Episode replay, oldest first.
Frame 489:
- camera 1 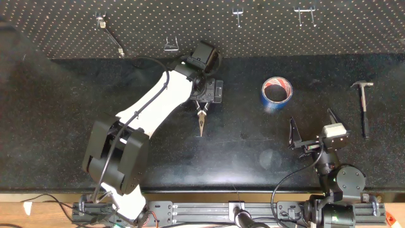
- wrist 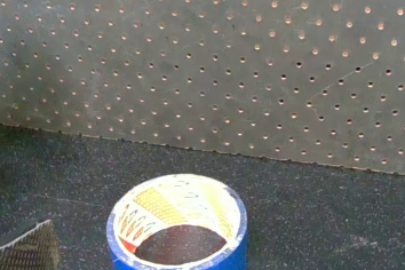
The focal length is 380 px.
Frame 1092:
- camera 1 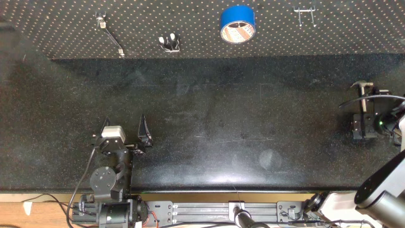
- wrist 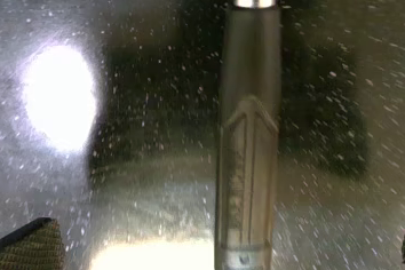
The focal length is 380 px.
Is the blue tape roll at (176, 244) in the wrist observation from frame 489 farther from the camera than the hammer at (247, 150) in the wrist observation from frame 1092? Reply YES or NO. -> YES
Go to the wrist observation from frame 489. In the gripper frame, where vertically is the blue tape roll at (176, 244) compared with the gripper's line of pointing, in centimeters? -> 15.8 down
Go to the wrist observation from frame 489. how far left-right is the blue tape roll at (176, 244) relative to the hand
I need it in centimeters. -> 4.7 left
